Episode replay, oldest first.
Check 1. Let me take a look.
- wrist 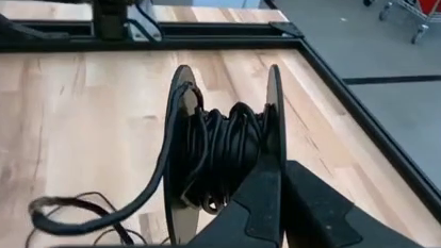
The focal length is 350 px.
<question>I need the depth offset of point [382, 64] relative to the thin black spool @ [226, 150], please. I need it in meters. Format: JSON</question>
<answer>{"estimate_m": 2.193}</answer>
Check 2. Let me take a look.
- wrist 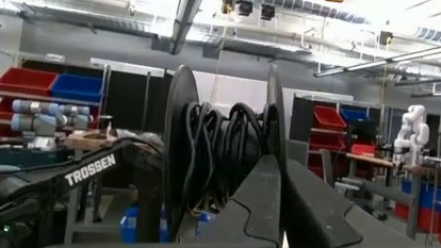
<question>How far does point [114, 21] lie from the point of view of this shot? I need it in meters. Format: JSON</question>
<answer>{"estimate_m": 5.207}</answer>
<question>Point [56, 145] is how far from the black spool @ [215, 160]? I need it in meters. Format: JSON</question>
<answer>{"estimate_m": 2.535}</answer>
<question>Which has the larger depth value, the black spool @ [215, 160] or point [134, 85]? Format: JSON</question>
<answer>{"estimate": "point [134, 85]"}</answer>
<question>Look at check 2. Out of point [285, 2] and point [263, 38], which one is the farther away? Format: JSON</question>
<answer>{"estimate": "point [263, 38]"}</answer>
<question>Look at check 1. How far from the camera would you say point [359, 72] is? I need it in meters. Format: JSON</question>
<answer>{"estimate_m": 2.182}</answer>
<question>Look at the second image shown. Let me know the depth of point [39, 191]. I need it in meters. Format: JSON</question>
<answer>{"estimate_m": 0.543}</answer>
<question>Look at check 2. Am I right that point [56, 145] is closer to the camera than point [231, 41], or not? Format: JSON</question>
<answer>{"estimate": true}</answer>
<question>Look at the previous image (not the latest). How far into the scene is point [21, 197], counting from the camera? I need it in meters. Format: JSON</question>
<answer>{"estimate_m": 0.374}</answer>
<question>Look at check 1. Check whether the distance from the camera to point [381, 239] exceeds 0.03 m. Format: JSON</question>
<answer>{"estimate": true}</answer>
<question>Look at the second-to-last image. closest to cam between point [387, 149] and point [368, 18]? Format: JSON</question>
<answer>{"estimate": "point [387, 149]"}</answer>
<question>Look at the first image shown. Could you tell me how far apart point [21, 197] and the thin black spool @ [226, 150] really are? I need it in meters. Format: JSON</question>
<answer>{"estimate_m": 0.330}</answer>
